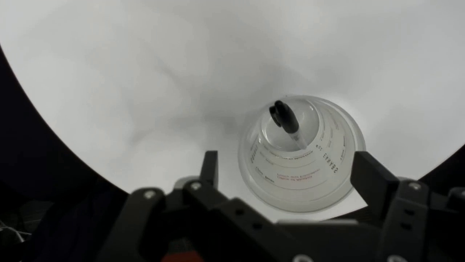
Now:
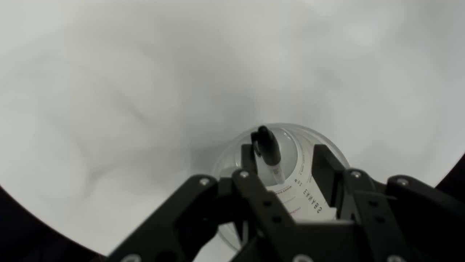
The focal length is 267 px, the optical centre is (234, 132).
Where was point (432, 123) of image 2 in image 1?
[456, 97]
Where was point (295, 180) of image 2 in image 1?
[316, 146]
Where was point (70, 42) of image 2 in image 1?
[118, 16]
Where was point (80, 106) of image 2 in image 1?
[126, 74]
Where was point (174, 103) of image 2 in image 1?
[209, 73]
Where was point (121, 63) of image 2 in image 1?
[162, 35]
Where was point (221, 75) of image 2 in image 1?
[252, 48]
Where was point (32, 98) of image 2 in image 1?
[86, 66]
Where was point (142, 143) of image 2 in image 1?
[180, 108]
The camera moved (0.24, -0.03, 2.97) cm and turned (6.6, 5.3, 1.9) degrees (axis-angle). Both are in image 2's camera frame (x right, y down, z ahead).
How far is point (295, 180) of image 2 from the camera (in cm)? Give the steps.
In image 1: (316, 146)
Lens distortion: small
With the camera's turn undone = (316, 146) rotated by (-6.6, -5.3, -1.9) degrees = (291, 174)
Parallax in y = 174 - 180 = -6 px, too small to triangulate
Depth ≈ 26.9 cm
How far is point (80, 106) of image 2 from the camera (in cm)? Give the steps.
In image 1: (126, 74)
Lens distortion: small
With the camera's turn undone = (126, 74) rotated by (-6.6, -5.3, -1.9) degrees = (97, 108)
Parallax in x = 97 - 80 = 17 px
Pixels from centre = 97 - 234 = -137 px
Depth = (focal length * move right - pixels from centre * move ahead) / parallax = (267 * 0.24 - (-137) * 2.97) / 17 = (64.08 - (-406.89)) / 17 = 470.97 / 17 = 27.7 cm
